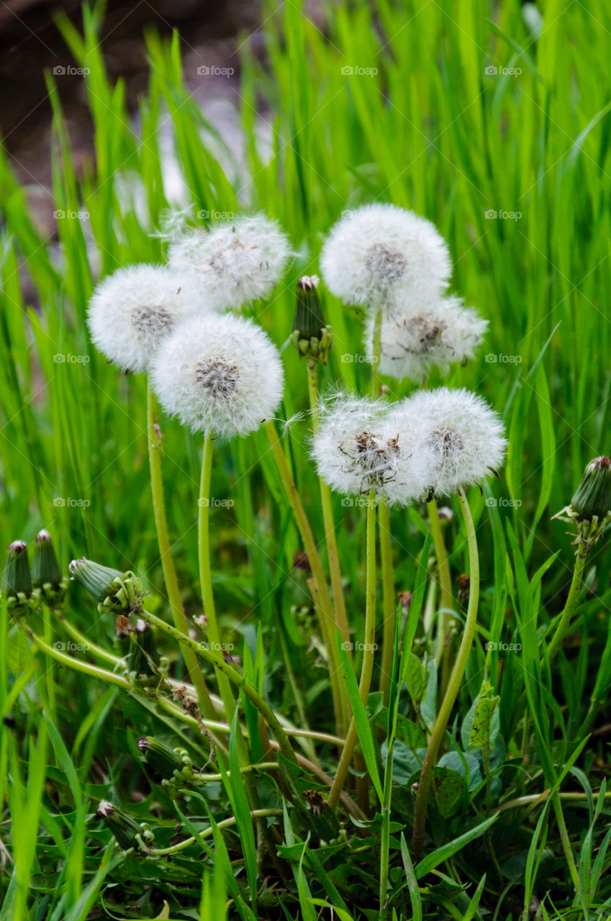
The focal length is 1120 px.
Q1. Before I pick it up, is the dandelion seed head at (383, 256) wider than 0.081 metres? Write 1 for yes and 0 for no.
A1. 0

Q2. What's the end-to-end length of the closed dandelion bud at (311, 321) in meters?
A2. It's 0.030 metres long.

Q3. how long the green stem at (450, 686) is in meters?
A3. Roughly 0.120 metres at its longest.

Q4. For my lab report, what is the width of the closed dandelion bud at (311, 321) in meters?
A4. About 0.011 metres.

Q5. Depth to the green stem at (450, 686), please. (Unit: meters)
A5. 0.365 metres.

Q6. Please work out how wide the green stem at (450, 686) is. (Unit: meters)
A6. Somewhere near 0.004 metres.

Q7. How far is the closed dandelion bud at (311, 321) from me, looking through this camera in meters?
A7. Estimated at 0.394 metres.

